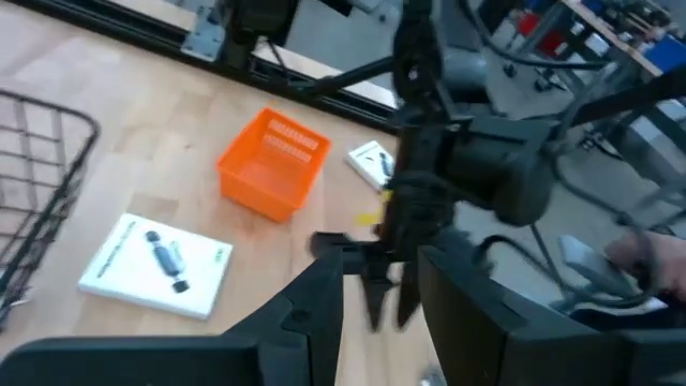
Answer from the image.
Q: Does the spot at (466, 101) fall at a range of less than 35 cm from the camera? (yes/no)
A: Yes.
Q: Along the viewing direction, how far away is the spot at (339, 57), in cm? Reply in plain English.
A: It's about 252.0 cm away.
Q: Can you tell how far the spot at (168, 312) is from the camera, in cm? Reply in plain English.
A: About 32.9 cm from the camera.
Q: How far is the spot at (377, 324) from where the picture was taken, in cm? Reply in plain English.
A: Somewhere near 33.9 cm.
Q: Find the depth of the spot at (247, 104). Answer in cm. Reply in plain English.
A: Estimated at 57.2 cm.
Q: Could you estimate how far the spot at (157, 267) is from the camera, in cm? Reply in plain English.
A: I'd estimate 33.6 cm.
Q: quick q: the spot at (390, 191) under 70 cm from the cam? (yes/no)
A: Yes.
